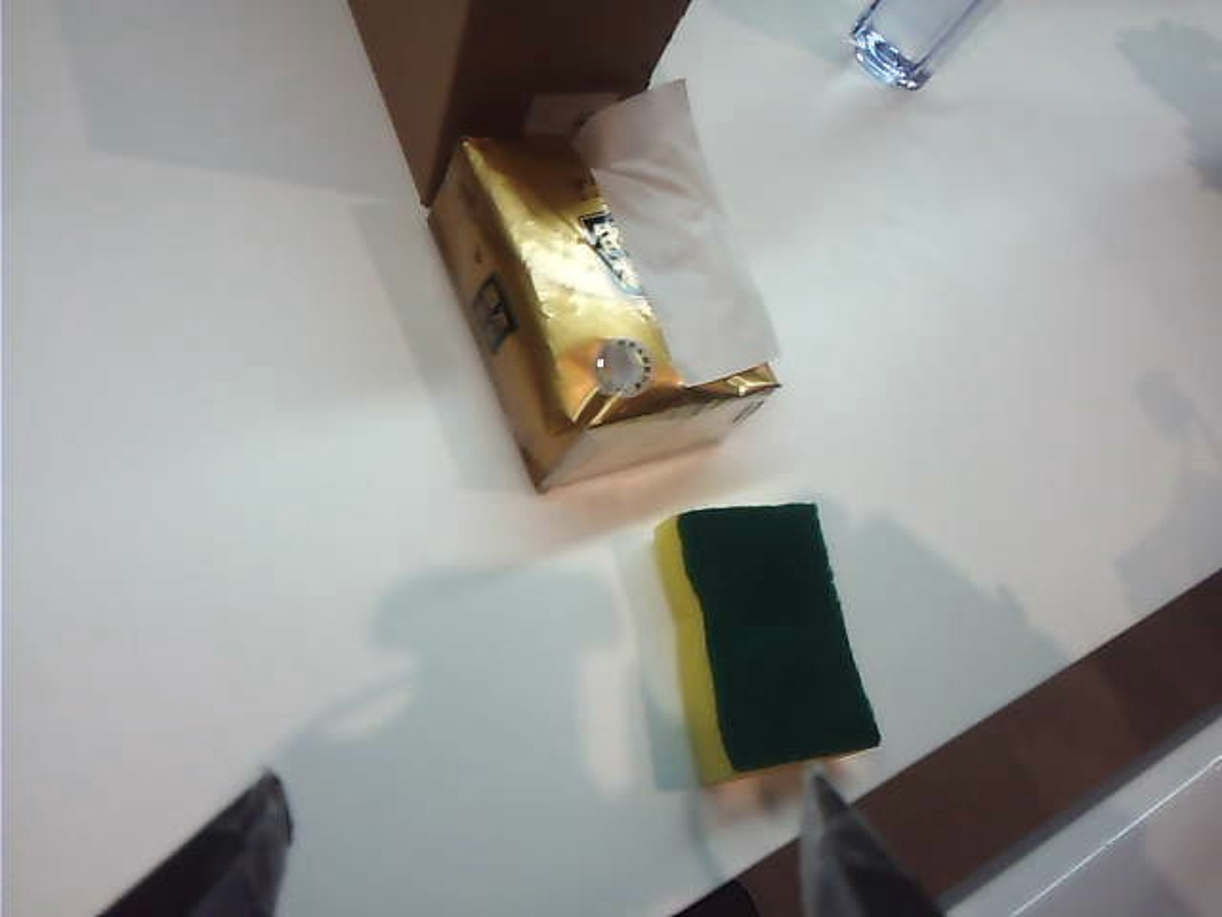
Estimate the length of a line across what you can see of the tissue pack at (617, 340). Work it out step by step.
Physical size ≈ 14.1 cm
Edges: (536, 137), (663, 454)
Size in the image = sqrt((663 - 536)^2 + (454 - 137)^2) = 341 px
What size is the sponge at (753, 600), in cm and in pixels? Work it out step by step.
Physical size ≈ 10.0 cm
Edges: (733, 509), (790, 761)
Size in the image = sqrt((790 - 733)^2 + (761 - 509)^2) = 258 px
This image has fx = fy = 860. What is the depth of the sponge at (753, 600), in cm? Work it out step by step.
Depth = focal length * physical size / size in the image = 860 * 10.0 / 258 = 33.3 cm
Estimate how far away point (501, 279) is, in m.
0.34
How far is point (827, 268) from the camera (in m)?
0.48
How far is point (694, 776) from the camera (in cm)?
33.9
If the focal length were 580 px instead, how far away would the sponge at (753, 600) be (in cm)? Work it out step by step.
Depth = focal length * physical size / size in the image = 580 * 10.0 / 258 = 22.5 cm
